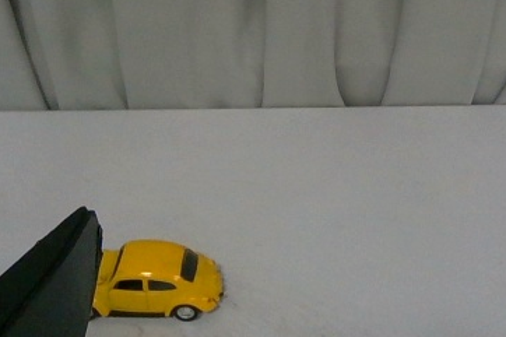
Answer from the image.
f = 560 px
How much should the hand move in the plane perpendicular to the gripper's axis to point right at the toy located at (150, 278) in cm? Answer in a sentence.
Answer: Shift it 7.6 centimetres left and 21.8 centimetres down.
